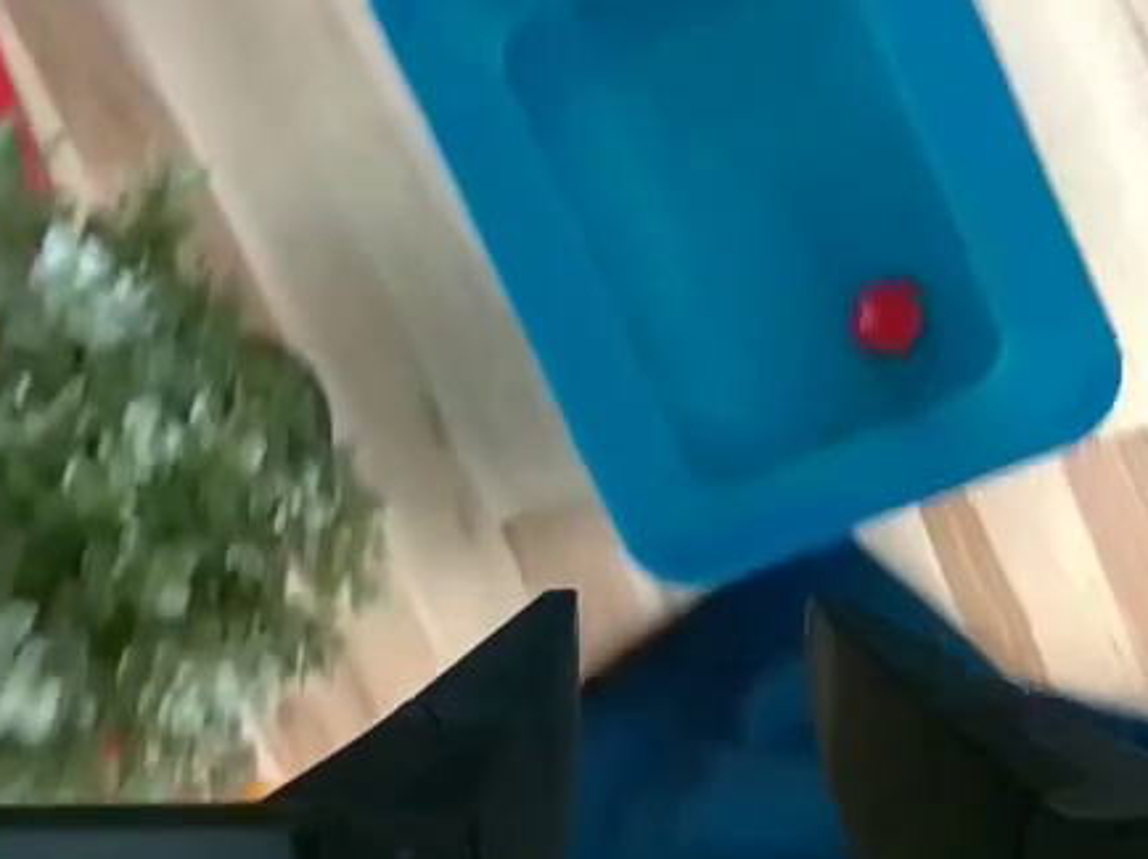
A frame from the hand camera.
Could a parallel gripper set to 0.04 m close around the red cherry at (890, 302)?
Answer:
Yep.
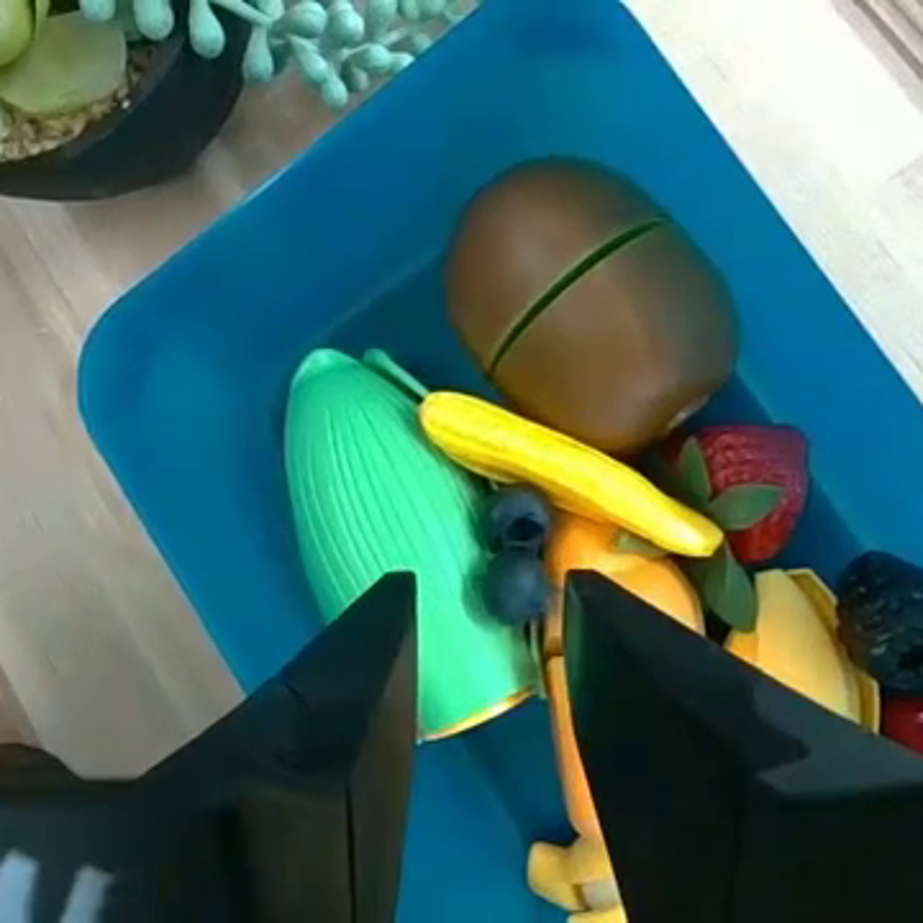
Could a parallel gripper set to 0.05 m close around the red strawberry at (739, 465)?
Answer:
Yep.
